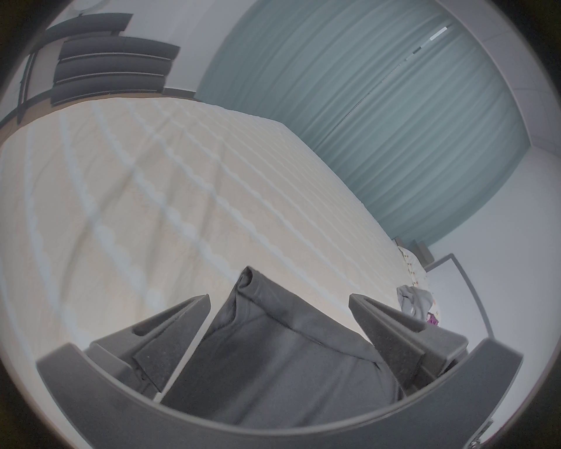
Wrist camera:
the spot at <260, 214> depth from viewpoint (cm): 25.9
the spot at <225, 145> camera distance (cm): 32.4
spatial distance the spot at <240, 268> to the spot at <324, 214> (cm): 32.5
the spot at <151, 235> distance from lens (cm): 12.8
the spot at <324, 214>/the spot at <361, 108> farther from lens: spot at <361, 108>
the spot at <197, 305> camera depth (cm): 7.9
